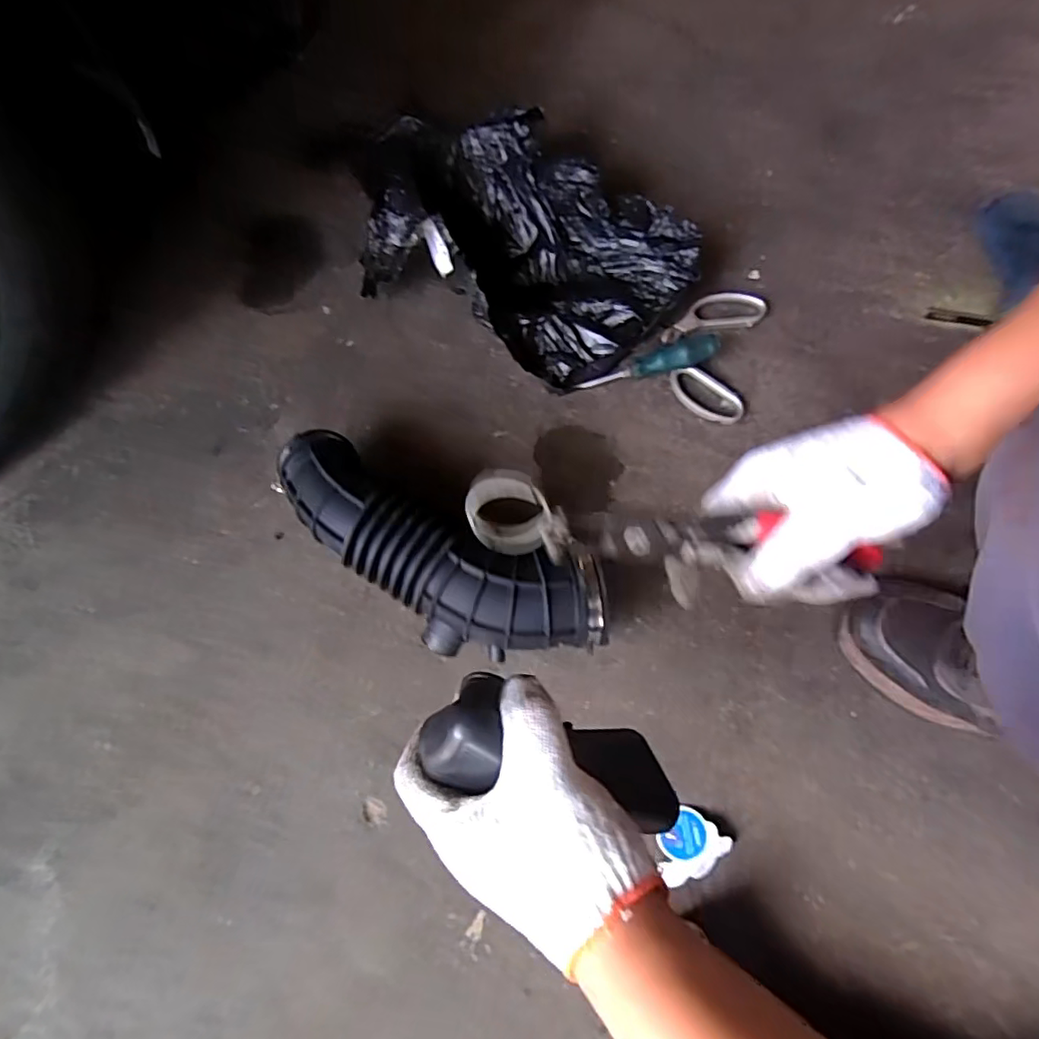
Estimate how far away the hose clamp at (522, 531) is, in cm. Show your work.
Edge pixels: (465, 516), (566, 517)
Actual size across the line of sight ≈ 5.9 cm
Size in pixels = √((566 − 465)² + (517 − 516)²) = 101 px
Focal length ≈ 590 px
Depth = focal length × actual size ÷ size in pixels = 590 × 5.9 ÷ 101 = 34.5 cm
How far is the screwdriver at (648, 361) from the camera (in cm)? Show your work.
Edge pixels: (574, 387), (720, 347)
Actual size across the line of sight ≈ 16.5 cm
Size in pixels = √((720 − 574)² + (387 − 347)²) = 151 px
Depth = focal length × actual size ÷ size in pixels = 590 × 16.5 ÷ 151 = 64.5 cm
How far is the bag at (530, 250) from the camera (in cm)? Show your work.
Edge pixels: (369, 147), (683, 302)
Actual size across the line of sight ≈ 39.3 cm
Size in pixels = √((683 − 369)² + (302 − 147)²) = 350 px
Depth = focal length × actual size ÷ size in pixels = 590 × 39.3 ÷ 350 = 66.2 cm
